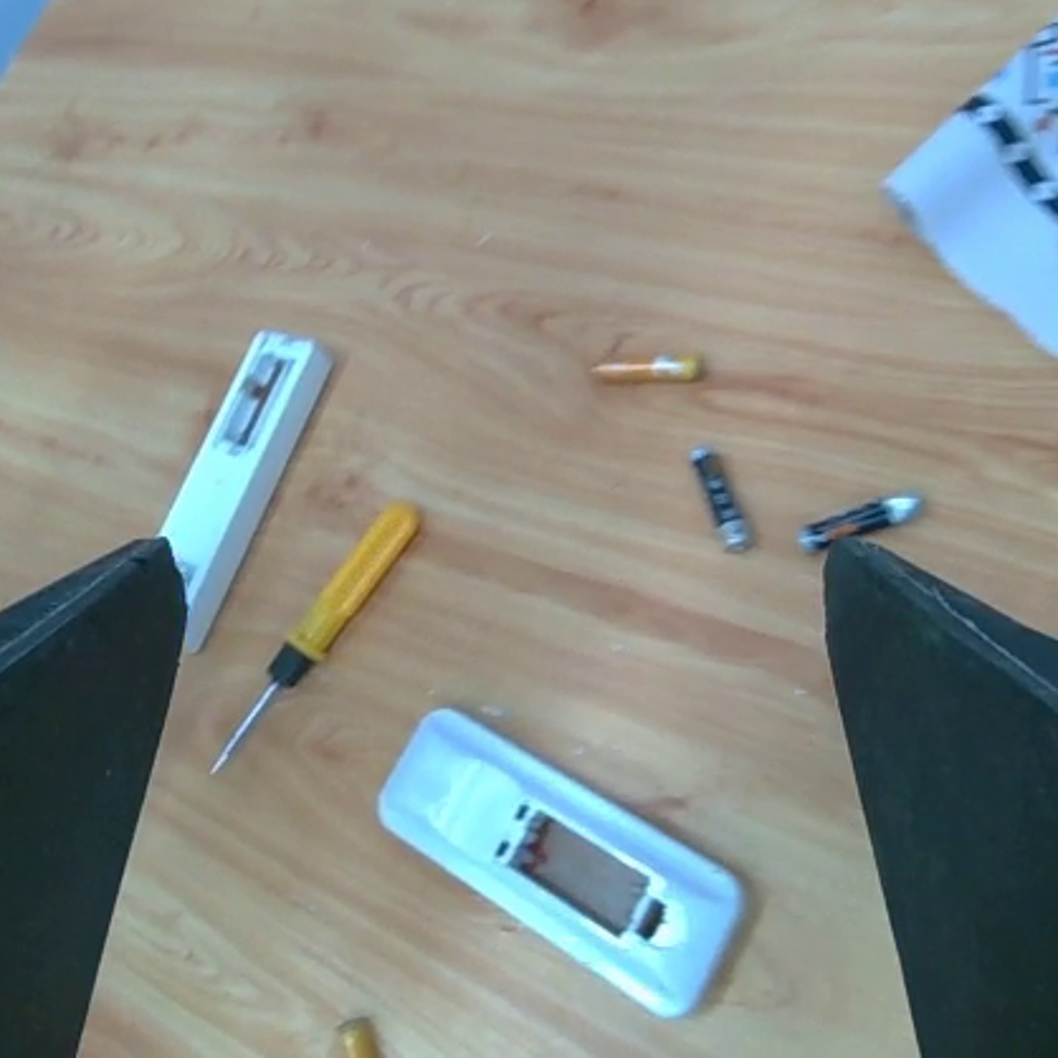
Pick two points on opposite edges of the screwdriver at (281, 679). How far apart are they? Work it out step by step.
Real size ≈ 13.7 cm
Endpoints: (212, 772), (411, 507)
Size in pixels = √((411 - 212)² + (772 - 507)²) = 331 px
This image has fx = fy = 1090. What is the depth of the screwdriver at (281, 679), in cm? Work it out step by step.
Distance from the camera = focal length · real size / size in pixels = 1090 · 13.7 / 331 = 45.1 cm
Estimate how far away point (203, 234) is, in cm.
58.7
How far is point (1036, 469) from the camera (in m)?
0.37
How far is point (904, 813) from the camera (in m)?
0.12
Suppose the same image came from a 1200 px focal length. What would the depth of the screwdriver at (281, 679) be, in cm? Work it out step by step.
Distance from the camera = focal length · real size / size in pixels = 1200 · 13.7 / 331 = 49.7 cm
